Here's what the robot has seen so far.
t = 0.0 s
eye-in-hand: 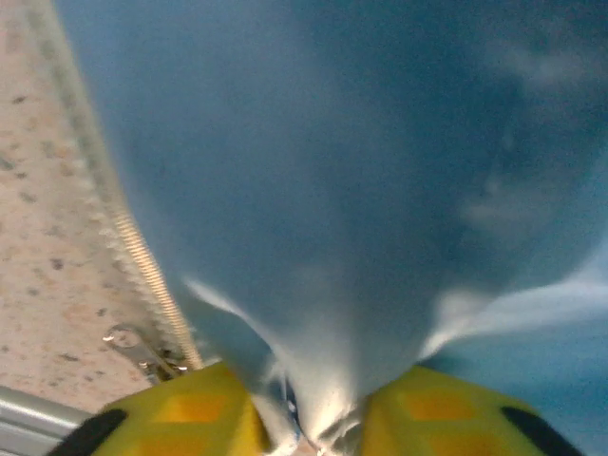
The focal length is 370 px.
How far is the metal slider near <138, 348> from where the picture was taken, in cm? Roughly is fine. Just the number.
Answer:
10
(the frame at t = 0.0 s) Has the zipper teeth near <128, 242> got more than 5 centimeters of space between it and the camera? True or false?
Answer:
True.
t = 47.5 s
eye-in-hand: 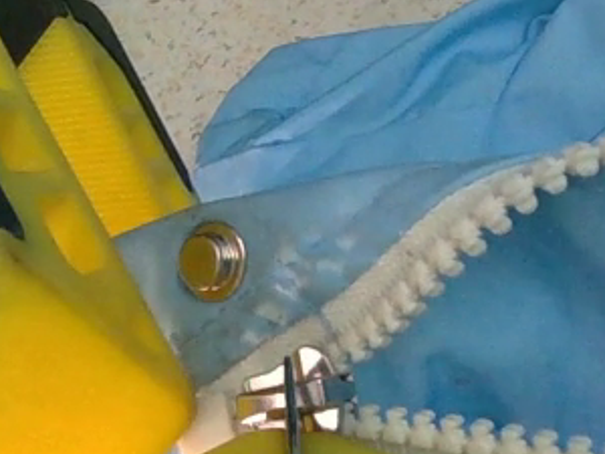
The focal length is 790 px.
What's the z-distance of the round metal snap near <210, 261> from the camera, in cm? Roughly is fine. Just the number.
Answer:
11
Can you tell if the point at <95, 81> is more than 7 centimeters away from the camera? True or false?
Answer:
True.
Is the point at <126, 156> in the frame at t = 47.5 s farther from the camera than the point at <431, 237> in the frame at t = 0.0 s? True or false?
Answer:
True.
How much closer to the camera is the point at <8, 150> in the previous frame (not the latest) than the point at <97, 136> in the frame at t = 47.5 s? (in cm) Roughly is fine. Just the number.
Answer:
5
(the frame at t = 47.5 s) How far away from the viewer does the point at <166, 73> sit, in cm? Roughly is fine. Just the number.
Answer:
32
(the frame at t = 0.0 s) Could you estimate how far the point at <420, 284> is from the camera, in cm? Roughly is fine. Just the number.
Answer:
8
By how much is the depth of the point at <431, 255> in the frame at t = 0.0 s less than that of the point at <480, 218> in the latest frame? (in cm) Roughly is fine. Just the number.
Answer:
3
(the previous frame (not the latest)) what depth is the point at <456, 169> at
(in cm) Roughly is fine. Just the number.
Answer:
7
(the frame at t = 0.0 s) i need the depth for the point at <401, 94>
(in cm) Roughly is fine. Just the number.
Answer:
6
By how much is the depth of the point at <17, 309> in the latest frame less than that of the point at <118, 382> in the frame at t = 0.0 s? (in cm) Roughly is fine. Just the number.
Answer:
4
